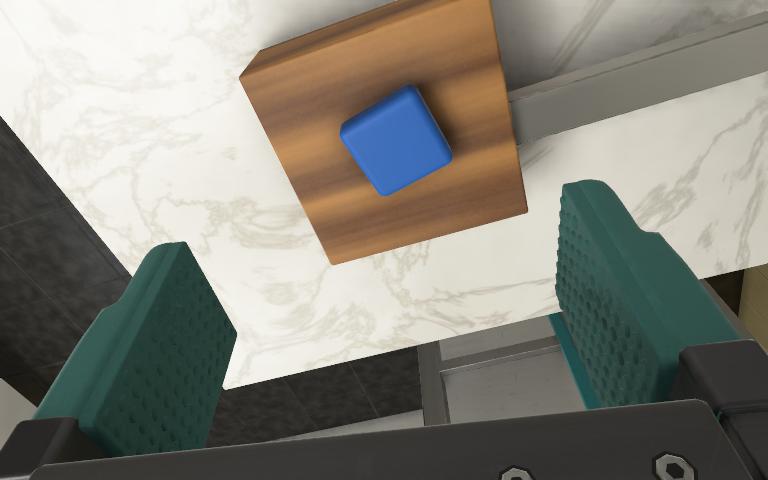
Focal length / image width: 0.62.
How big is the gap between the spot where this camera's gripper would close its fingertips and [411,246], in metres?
0.272

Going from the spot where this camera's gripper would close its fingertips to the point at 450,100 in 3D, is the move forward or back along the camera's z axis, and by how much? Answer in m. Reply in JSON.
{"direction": "forward", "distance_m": 0.141}

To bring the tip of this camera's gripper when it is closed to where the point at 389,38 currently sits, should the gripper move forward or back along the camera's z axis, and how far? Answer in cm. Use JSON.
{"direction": "forward", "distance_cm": 12.1}

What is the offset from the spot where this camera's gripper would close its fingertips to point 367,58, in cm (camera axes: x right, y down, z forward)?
(-0.8, -10.5, 12.7)

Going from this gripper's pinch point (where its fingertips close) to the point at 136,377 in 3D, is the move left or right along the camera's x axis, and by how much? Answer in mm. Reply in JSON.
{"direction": "left", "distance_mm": 49}

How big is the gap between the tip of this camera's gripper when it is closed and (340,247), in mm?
201

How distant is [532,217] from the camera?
38.7 centimetres

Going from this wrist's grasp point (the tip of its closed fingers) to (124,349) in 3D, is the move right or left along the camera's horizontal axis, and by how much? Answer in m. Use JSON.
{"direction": "left", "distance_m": 0.051}

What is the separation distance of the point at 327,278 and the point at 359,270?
30 mm

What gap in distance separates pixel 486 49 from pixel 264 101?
4.93 inches

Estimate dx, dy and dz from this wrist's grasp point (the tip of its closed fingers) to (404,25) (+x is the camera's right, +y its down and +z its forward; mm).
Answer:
(12, -119, 118)

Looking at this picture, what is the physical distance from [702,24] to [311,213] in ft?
0.908

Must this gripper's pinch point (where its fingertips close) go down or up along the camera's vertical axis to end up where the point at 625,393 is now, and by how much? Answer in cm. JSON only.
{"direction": "down", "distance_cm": 2.2}

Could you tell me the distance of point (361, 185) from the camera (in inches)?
11.91

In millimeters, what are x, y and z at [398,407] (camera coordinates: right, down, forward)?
(60, 694, 1988)

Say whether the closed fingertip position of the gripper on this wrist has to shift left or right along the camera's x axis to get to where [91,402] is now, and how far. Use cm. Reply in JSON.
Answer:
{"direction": "left", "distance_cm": 5.2}

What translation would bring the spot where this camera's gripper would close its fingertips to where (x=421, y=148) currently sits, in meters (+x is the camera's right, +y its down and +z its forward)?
(0.022, -0.059, 0.138)

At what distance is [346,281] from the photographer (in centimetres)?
42.3

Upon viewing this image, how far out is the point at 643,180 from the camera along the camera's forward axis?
369 millimetres

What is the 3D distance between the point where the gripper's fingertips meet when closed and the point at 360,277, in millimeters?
291
